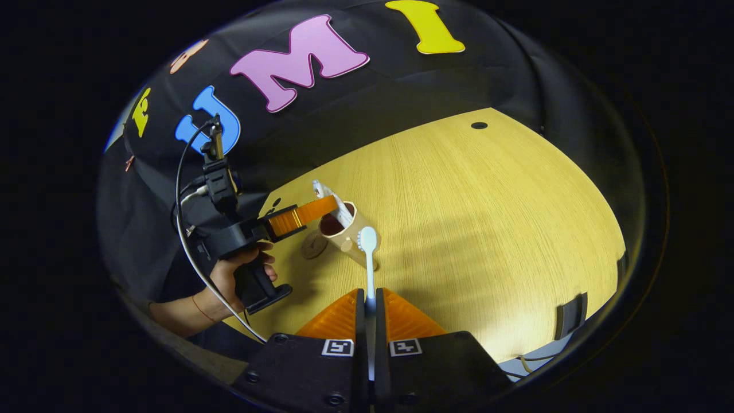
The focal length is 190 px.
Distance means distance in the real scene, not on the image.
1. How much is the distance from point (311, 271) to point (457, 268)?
approx 0.297 meters
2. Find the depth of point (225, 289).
The depth is 0.144 meters.
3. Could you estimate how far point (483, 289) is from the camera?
Close to 0.188 meters.
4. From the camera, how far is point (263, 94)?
Close to 0.389 meters.
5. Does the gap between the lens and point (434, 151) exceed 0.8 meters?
no
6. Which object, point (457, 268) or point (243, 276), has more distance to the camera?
Point (457, 268), by depth.
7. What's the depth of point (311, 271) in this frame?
Estimated at 0.377 meters.
